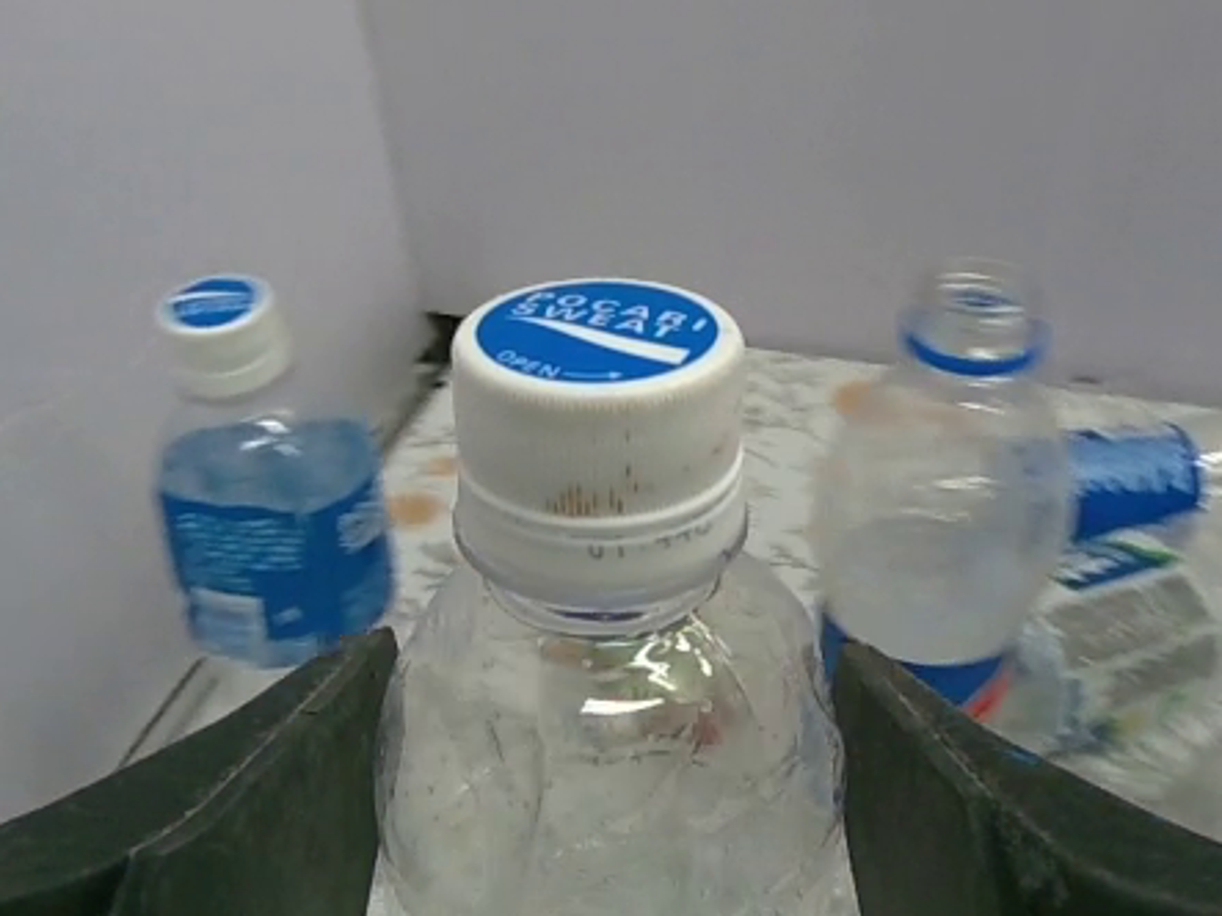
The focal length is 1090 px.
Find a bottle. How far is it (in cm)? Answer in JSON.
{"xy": [608, 773], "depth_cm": 11.5}
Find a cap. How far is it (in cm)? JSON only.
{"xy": [597, 387], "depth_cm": 9.7}
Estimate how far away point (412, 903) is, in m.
0.127
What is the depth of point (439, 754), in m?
0.121
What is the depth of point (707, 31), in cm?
54.8
